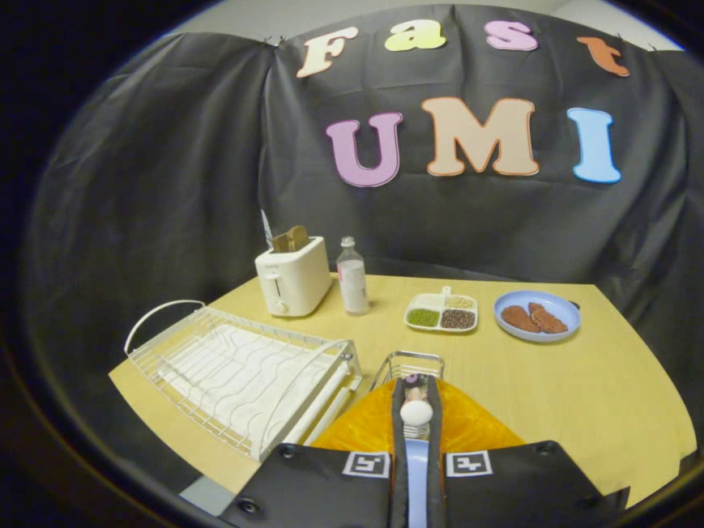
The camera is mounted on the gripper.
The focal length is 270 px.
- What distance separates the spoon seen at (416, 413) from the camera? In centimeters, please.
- 9.1 cm
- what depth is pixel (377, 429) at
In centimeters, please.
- 8.3 cm
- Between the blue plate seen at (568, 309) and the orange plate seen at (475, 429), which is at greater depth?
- the blue plate
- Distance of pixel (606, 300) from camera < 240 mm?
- no
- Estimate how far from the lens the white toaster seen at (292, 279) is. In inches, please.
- 23.9 in
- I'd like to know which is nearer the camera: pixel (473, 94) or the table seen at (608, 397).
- the table seen at (608, 397)
